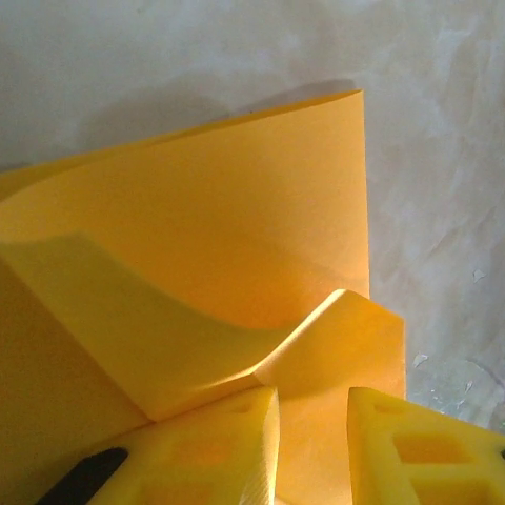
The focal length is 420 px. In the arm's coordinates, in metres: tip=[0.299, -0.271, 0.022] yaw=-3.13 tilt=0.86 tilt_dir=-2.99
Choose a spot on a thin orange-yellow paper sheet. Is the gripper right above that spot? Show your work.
Thin orange-yellow paper sheet: at (190, 258)
Spot straight below the gripper: (298, 398)
Error right in the image ≈ -0.023 m
Error up in the image ≈ 0.040 m
Image right, in the arm's axes = (cos(yaw), sin(yaw)) = (cos(-3.13), sin(-3.13)) = (-1.000, -0.012)
Image up, in the arm's axes = (-sin(yaw), cos(yaw)) = (0.012, -1.000)
Move = error right × image right + error up × image up = -0.023 × (-1.000, -0.012) + 0.040 × (0.012, -1.000) = (0.023, -0.040) m
Target = tip + move = (0.299, -0.271) + (0.023, -0.040) = (0.322, -0.311) m
Length of the move = √(0.023² + (-0.040)²) = 0.046 m
Lined up (within 0.02 m)? 0.046 ≥ 0.02, so no
